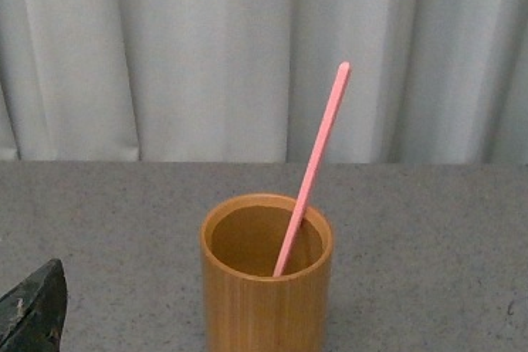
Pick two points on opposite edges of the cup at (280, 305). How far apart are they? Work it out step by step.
True size ≈ 7.5 cm
Opposite edges: (205, 305), (325, 305)
Size in pixels = 325 − 205 = 120 px
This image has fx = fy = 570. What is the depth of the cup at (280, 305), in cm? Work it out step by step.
Depth = focal length × true size ÷ size in pixels = 570 × 7.5 ÷ 120 = 35.6 cm
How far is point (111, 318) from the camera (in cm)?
45.6
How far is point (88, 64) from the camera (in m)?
0.59
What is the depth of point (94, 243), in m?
0.54
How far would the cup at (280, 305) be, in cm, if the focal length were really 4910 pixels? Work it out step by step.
Depth = focal length × true size ÷ size in pixels = 4910 × 7.5 ÷ 120 = 306.9 cm
